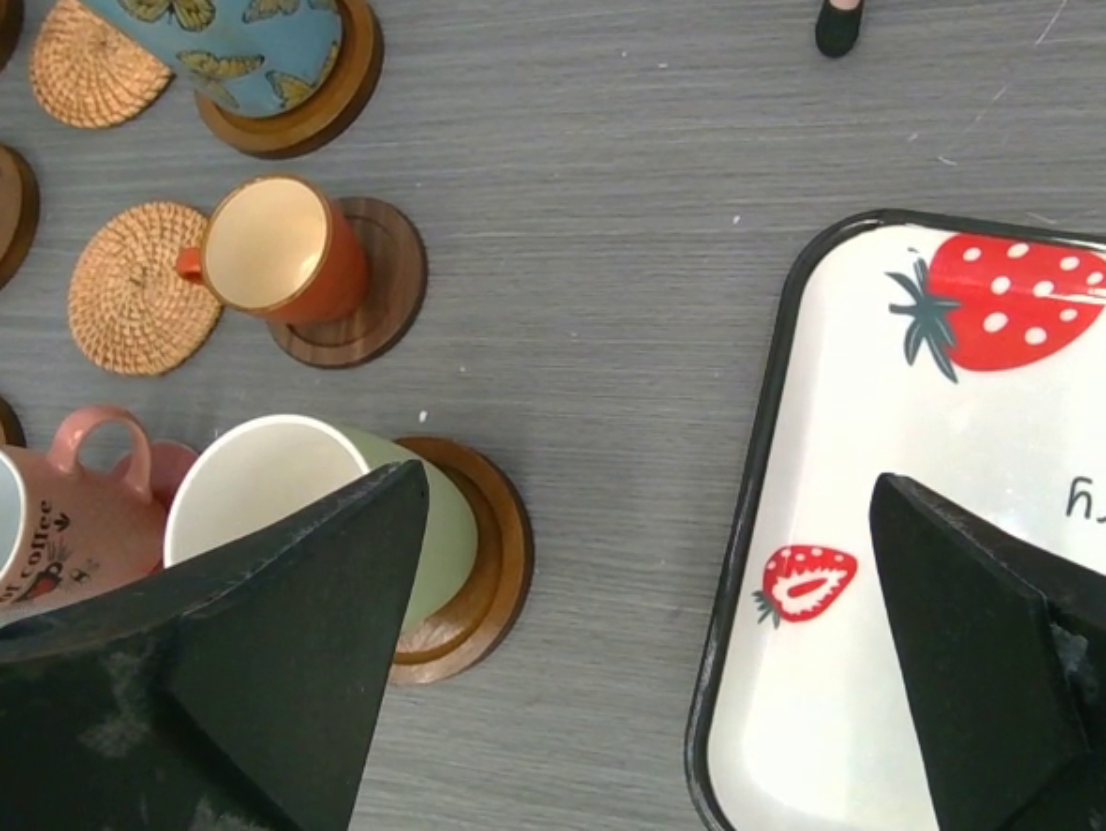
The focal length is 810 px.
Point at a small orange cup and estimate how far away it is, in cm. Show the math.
Pixel: (280, 257)
Edges: (249, 312), (321, 193)
Size in the image = sqrt((321 - 249)**2 + (312 - 193)**2) = 139 px
True size ~ 6.0 cm
Distance = focal length * true size / size in the image = 810 * 6.0 / 139 = 35.0 cm
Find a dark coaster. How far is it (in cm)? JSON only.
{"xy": [345, 342], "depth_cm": 39.4}
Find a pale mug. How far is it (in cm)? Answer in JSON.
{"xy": [14, 529], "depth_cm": 34.5}
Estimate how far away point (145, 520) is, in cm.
37.6
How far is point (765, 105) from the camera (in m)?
0.382
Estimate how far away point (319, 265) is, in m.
0.344
